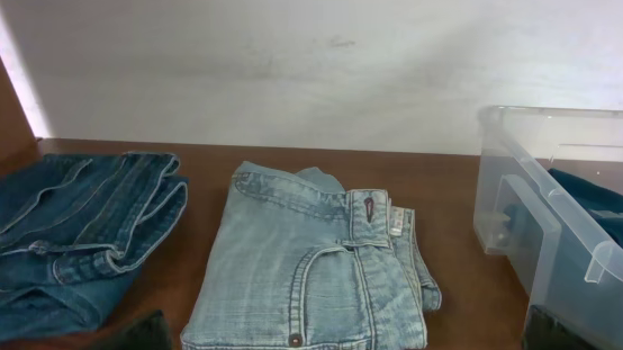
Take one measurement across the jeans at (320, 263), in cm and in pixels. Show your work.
Actual size ≈ 19.4 cm
Edge pixels: (208, 263), (424, 263)
Size in the image = 424 - 208 = 216 px
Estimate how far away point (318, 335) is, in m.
0.255
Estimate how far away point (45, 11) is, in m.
0.552
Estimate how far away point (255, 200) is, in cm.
39.2
